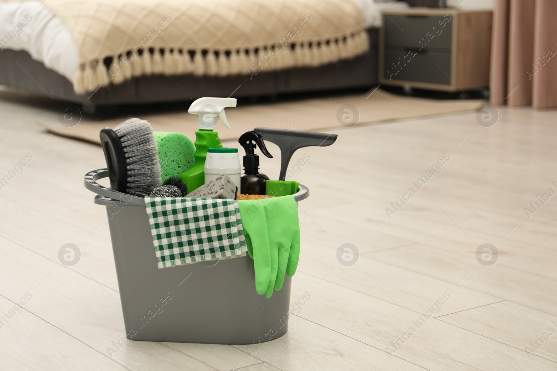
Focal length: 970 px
Operator: Could you work out the distance between the green rubber glove at 271,239 and the scrub brush at 131,157?
Robot: 0.26 metres
Operator: Estimate how far from the lens the green and white checkered towel at 195,229 is.
Robot: 1.55 metres
Operator: What is the depth value of the scrub brush at 131,157?
Robot: 1.58 metres
Operator: How far is the grey plastic bucket at 185,287 from me, looking through this camera?
Robot: 1.60 metres
Operator: In this image, is the black trigger sprayer at 252,164 over 0.9 metres away from the camera?
Robot: Yes
